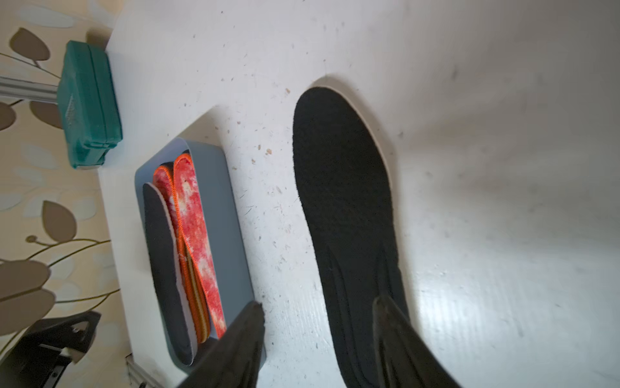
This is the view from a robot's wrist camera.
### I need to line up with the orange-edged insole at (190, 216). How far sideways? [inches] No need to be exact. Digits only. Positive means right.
-6

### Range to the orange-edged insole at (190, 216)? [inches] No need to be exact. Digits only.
10

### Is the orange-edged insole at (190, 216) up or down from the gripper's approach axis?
down

